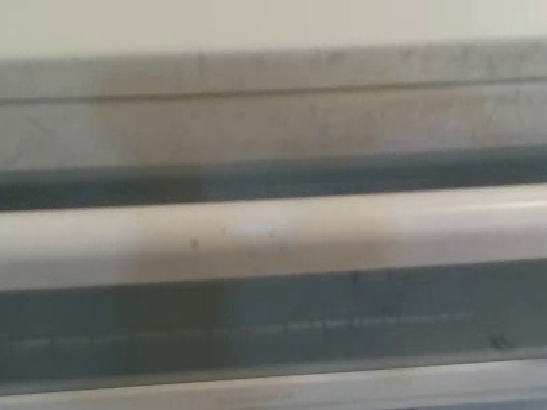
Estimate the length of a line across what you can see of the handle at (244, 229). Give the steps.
Physical size ≈ 2.2 cm
Edge pixels: (243, 202), (247, 276)
Size in the image = √((247 − 243)² + (276 − 202)²) = 74 px
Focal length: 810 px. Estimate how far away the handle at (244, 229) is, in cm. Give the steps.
Distance from the camera = focal length × physical size ÷ size in the image = 810 × 2.2 ÷ 74 = 24.1 cm
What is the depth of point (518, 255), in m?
0.245
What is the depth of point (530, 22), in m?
0.242
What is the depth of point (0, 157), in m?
0.257
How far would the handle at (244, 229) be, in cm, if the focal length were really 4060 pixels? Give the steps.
Distance from the camera = focal length × physical size ÷ size in the image = 4060 × 2.2 ÷ 74 = 120.7 cm
